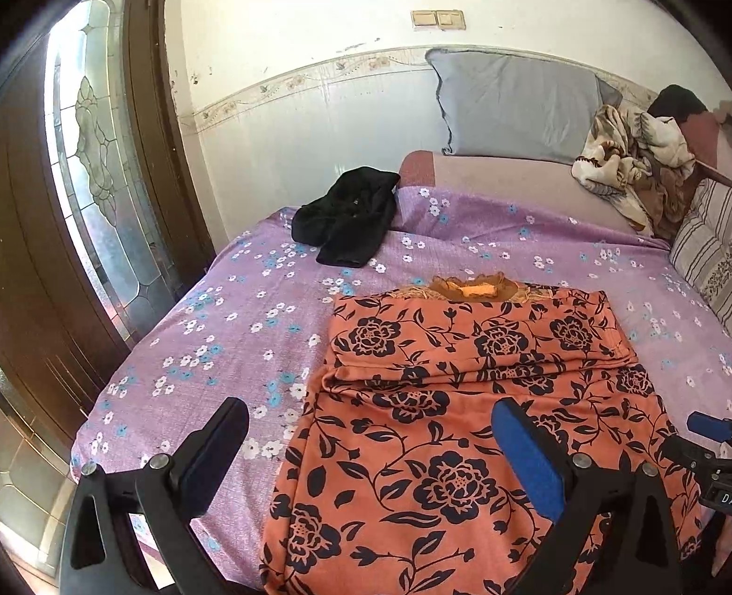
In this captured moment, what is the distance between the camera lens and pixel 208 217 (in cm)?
109.6

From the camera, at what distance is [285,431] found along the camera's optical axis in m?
0.284

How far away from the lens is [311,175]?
992 mm

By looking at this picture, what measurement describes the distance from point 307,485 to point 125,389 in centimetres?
40.7

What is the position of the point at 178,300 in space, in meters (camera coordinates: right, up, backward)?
(-0.742, 0.002, -0.964)

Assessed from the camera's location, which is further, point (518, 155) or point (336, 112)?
point (336, 112)

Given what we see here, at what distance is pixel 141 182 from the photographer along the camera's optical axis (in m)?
0.740

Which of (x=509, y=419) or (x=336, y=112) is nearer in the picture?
(x=509, y=419)

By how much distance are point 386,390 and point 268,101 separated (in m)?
1.064

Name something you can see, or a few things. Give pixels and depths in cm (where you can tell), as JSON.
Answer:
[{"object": "black garment", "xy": [346, 220], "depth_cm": 65.7}, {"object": "grey pillow", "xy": [519, 108], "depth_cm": 61.2}, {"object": "purple flowered bedsheet", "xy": [229, 332], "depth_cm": 47.5}, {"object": "striped cushion", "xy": [711, 248]}, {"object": "crumpled blanket", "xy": [636, 159]}]

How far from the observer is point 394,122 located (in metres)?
0.828

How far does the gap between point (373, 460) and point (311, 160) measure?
996mm

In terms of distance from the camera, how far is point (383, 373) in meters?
0.326

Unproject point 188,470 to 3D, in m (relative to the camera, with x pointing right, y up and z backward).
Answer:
(-0.051, -0.048, -0.059)

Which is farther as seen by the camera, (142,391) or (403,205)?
(403,205)

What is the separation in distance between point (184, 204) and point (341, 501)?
1203 mm

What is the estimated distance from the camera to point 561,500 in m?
0.049

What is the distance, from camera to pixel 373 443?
0.845 ft
